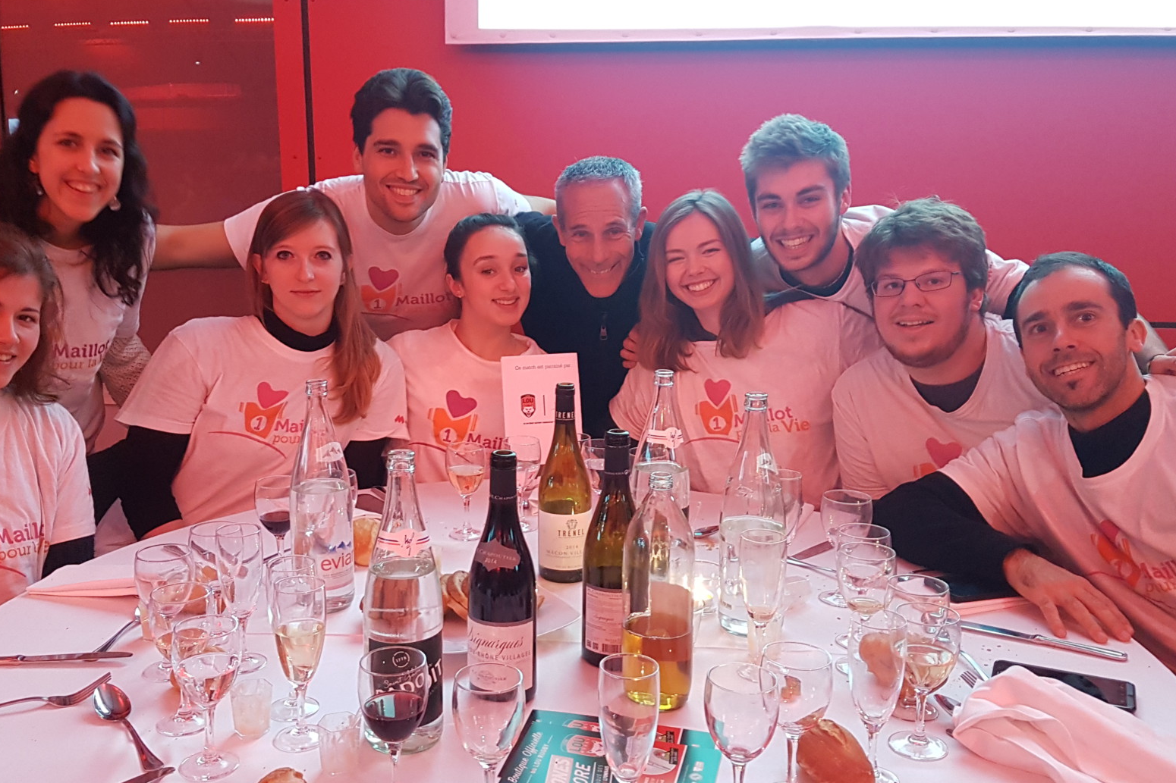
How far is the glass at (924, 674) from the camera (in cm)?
127.6
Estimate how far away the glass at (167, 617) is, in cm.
132.5
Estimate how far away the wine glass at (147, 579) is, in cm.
145.9
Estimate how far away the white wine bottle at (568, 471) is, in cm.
178.0
